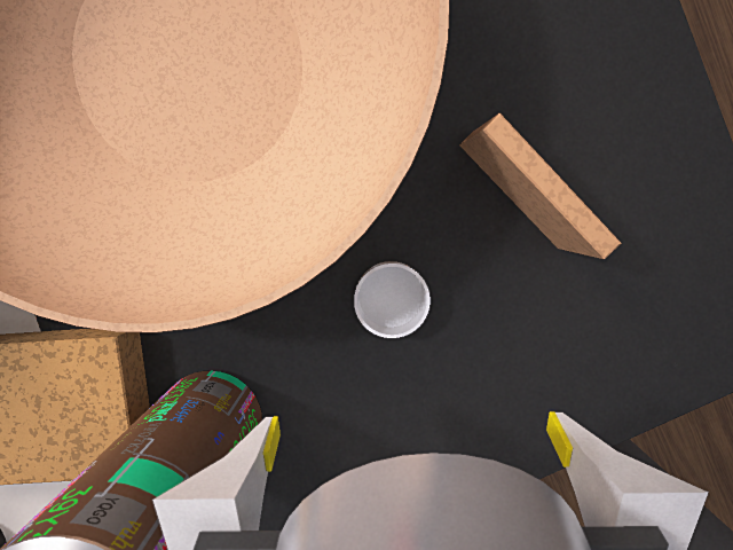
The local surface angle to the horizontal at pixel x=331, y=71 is 31 degrees.
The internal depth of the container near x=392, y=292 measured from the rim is 0.5 in.
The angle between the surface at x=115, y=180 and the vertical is 60 degrees.
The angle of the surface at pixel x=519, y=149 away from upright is 90 degrees.
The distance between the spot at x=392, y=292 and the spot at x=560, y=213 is 3.5 in.
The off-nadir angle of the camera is 8 degrees.
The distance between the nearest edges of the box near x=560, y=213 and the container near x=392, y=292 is 2.3 in.
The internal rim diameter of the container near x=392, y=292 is 1.3 in.
